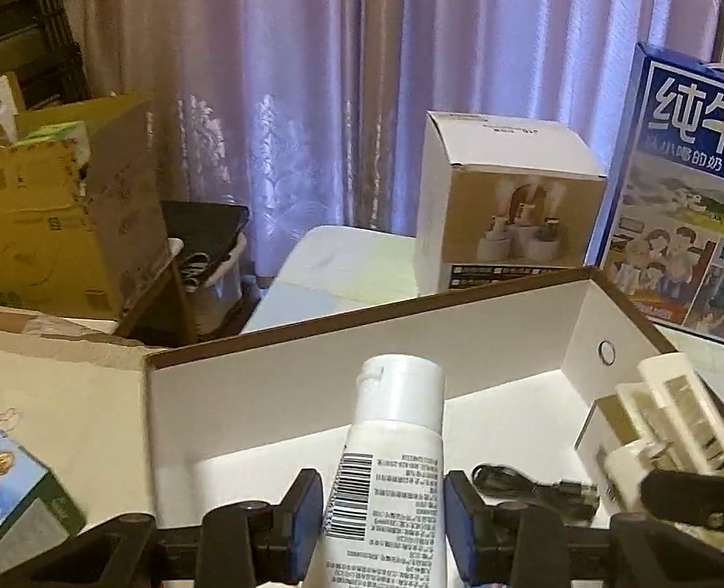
* **farthest of the spot at pixel (240, 39) and the spot at pixel (235, 303):** the spot at pixel (235, 303)
* **farthest of the spot at pixel (327, 149) and the spot at pixel (554, 361):** the spot at pixel (327, 149)
* **farthest of the spot at pixel (663, 152) and the spot at pixel (388, 73):** the spot at pixel (388, 73)
